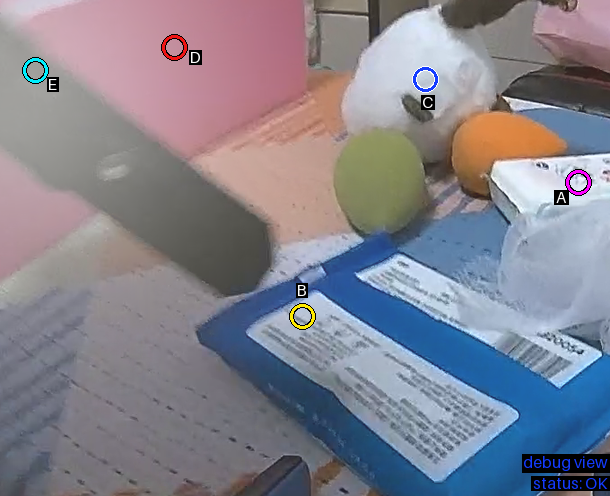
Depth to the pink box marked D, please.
From the lens, the pink box marked D is about 0.350 meters away.

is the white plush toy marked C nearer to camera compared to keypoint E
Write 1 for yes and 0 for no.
0

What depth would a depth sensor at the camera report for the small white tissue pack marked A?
The depth of the small white tissue pack marked A is 0.265 meters.

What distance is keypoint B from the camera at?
The distance from the camera to keypoint B is 0.214 meters.

